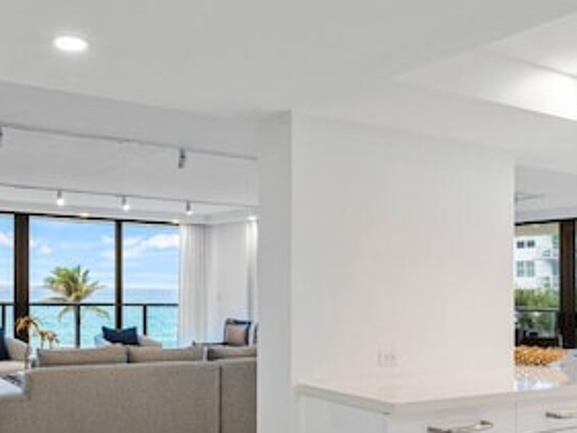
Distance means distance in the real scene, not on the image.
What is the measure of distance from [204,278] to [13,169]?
4.88 meters

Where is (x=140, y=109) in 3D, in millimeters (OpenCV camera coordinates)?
(-956, -680, 4208)

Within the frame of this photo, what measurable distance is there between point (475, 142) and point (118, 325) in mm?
7245

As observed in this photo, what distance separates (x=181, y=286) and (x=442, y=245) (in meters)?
7.22

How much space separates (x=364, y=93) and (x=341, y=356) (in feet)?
3.86

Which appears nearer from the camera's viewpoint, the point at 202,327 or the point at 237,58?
the point at 237,58

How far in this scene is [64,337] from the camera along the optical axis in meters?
9.16

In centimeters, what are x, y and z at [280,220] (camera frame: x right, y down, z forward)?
(-5, 2, 304)

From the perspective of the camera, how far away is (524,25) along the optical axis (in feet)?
7.63

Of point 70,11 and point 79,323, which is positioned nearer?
point 70,11

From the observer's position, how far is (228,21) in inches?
85.2

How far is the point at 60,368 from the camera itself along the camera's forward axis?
387 centimetres

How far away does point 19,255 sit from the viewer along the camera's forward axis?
8533 millimetres

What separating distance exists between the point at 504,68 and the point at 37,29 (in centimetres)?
212

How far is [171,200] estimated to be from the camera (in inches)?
322

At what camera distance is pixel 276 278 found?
9.92 feet

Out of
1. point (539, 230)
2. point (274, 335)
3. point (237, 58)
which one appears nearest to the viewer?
point (237, 58)

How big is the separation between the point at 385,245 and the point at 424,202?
13.8 inches

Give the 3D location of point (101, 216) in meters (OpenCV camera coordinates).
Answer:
(-2.72, -0.01, 9.29)

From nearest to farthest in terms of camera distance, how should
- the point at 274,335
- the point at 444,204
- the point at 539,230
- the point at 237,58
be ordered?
the point at 237,58 → the point at 274,335 → the point at 444,204 → the point at 539,230

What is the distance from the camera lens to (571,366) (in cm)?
395

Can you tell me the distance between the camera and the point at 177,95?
289 cm

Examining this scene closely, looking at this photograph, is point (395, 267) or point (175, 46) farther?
point (395, 267)
